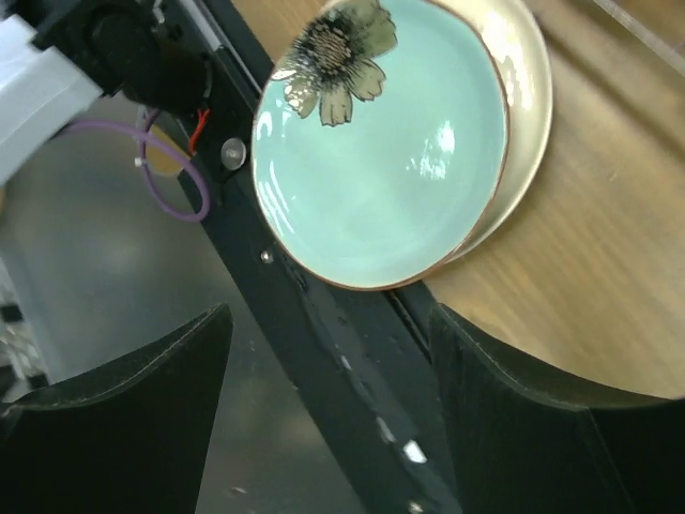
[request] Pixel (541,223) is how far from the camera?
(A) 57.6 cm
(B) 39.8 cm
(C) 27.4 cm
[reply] (C)
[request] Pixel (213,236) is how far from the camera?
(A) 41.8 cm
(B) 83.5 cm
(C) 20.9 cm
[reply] (A)
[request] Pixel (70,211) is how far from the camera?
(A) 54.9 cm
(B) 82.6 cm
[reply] (A)
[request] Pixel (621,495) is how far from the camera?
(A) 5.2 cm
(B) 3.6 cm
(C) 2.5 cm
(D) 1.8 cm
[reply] (A)
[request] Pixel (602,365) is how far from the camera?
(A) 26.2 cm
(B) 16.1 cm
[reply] (A)
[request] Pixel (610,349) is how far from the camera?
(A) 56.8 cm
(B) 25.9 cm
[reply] (B)
